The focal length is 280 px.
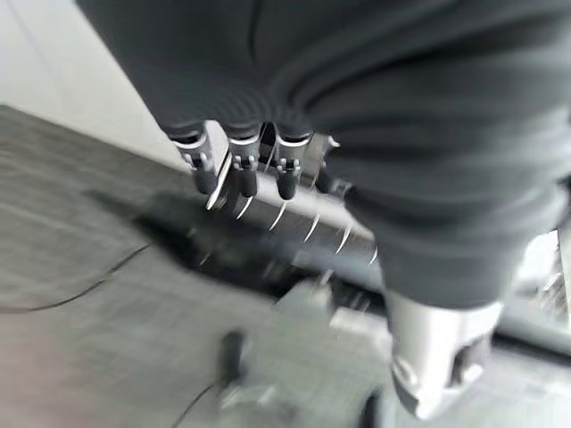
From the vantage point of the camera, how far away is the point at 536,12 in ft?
0.128

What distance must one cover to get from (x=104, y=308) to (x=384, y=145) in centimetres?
75.6

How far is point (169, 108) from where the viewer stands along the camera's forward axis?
0.290 feet

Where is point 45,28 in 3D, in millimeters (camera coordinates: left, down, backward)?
(430, -355, -474)

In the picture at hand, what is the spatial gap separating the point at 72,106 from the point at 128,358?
0.638 m

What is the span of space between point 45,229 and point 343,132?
32.90 inches

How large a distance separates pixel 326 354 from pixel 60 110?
37.07 inches

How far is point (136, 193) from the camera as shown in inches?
27.96

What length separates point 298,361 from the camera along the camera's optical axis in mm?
680

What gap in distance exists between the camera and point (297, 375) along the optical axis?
67.2 centimetres

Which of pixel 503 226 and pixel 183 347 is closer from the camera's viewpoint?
pixel 503 226

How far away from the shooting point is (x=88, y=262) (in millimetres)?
654

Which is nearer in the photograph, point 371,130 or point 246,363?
point 371,130

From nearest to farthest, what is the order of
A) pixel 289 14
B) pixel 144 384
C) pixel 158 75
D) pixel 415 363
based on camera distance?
pixel 289 14
pixel 158 75
pixel 415 363
pixel 144 384

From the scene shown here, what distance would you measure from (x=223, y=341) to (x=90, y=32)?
0.651 meters

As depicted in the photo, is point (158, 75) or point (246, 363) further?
point (246, 363)

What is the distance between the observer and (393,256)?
0.074m

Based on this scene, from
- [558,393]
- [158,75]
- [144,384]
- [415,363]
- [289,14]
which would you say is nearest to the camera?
[289,14]

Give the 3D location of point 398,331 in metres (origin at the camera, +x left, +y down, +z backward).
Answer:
(-0.041, 0.039, -0.108)

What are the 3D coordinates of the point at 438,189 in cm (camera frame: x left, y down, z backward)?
(-3.0, -0.9, -5.8)

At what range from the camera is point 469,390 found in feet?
2.447

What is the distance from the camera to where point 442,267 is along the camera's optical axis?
0.224ft

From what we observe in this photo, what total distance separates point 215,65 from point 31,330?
2.661 ft
